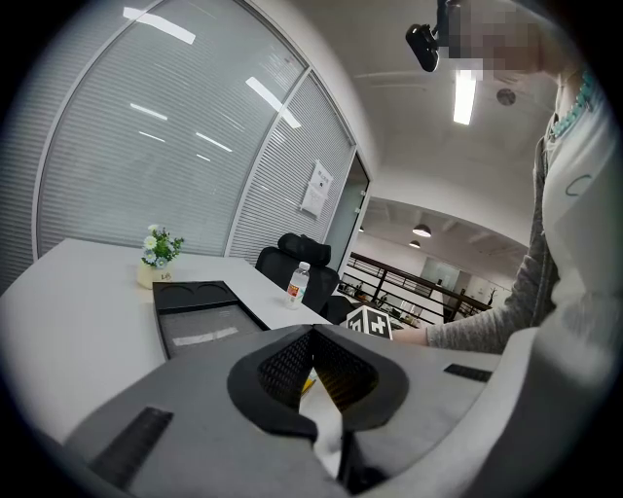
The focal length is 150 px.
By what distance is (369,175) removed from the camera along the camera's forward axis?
84.36 inches

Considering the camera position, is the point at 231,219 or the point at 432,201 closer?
the point at 231,219

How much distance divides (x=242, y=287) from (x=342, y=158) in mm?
1660

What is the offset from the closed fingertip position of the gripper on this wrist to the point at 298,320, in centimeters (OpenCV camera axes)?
(-5.5, 19.5, 37.8)

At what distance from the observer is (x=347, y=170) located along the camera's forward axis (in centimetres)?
164.9

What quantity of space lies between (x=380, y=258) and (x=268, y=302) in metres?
4.532

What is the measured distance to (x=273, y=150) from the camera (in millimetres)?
878

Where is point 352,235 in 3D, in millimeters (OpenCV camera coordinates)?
(707, -248, 2456)

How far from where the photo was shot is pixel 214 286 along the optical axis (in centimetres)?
36.5

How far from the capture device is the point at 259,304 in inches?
19.52

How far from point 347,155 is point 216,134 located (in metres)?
1.458

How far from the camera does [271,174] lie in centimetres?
94.1

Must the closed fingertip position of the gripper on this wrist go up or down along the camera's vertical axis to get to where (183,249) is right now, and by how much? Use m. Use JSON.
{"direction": "up", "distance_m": 0.058}

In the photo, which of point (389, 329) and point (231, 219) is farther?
point (231, 219)

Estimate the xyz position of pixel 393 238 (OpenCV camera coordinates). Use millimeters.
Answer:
(2546, -359, 4202)

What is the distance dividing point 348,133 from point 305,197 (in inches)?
40.37

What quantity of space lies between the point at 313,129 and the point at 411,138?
2458mm

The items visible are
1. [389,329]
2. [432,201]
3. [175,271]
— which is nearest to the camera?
[389,329]

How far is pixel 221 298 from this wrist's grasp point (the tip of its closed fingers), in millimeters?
329

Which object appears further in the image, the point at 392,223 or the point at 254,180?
the point at 392,223

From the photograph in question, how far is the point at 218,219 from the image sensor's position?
2.532ft

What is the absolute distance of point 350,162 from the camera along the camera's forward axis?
5.337 feet

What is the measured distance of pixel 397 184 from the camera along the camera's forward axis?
2.294 m

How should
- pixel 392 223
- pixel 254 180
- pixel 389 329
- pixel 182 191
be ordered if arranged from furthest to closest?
pixel 392 223, pixel 254 180, pixel 182 191, pixel 389 329

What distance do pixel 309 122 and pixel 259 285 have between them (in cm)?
130.4

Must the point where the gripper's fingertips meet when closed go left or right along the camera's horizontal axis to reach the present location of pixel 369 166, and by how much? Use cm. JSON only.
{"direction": "right", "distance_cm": 89.4}

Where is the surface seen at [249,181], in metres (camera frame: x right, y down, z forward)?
(-0.383, -0.428, 0.820)
